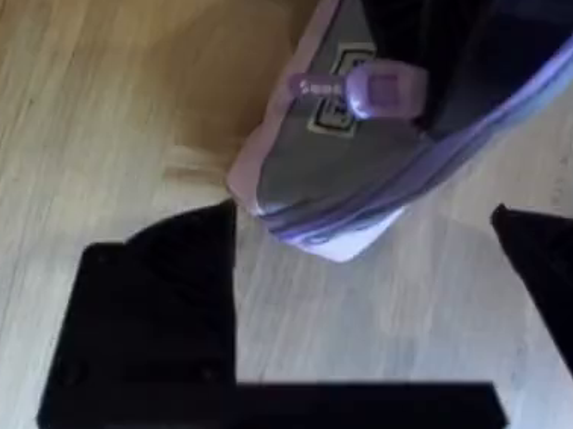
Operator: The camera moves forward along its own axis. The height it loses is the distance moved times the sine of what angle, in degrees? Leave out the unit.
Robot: 82
